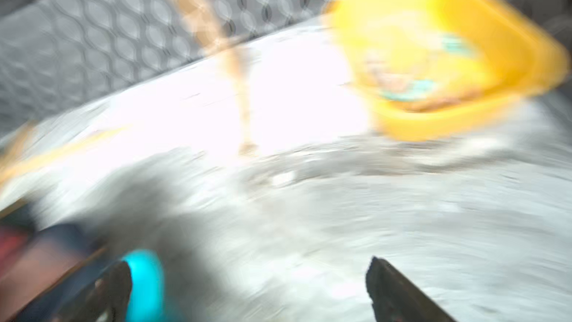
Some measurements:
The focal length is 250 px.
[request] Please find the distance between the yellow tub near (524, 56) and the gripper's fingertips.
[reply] 35.7 centimetres
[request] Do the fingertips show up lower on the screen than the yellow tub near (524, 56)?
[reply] yes
